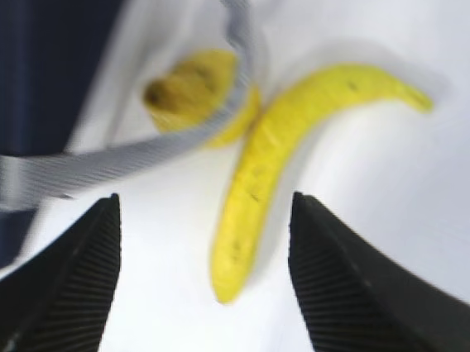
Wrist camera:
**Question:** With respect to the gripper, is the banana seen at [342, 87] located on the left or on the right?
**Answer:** right

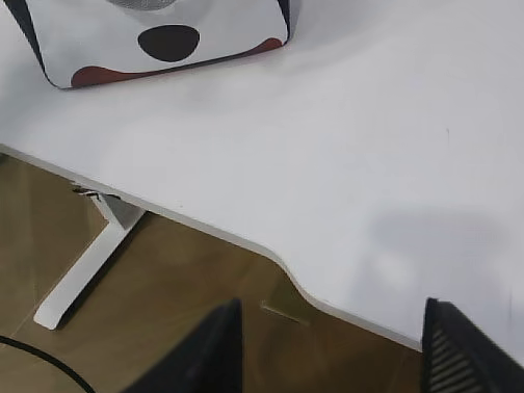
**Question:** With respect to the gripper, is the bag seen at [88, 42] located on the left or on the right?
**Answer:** left

